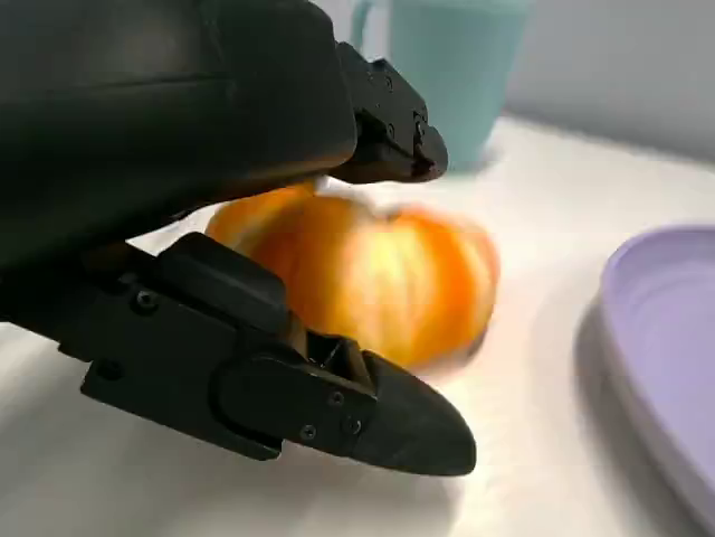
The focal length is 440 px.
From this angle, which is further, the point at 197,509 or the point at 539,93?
the point at 539,93

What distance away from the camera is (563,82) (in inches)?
15.08

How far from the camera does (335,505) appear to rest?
0.399ft

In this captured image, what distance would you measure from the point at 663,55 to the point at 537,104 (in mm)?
98

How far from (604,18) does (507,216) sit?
0.730 feet

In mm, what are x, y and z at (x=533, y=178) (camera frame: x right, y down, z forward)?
(116, -63, 300)

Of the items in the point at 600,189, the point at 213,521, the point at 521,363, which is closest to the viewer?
the point at 213,521

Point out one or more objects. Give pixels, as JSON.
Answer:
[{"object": "bread", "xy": [380, 281]}, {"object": "lilac plate", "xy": [670, 336]}]

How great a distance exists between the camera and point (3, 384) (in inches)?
5.66

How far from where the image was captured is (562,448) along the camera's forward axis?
138 mm

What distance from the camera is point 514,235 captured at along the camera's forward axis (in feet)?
0.78

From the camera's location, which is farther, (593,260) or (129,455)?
(593,260)

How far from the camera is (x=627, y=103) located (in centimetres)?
37.3

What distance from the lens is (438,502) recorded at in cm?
12.3

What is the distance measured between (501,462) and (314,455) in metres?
0.06

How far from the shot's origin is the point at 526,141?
1.174 feet

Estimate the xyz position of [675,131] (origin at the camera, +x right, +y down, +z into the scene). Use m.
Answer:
(0.265, -0.118, 0.369)

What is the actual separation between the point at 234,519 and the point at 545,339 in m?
0.13
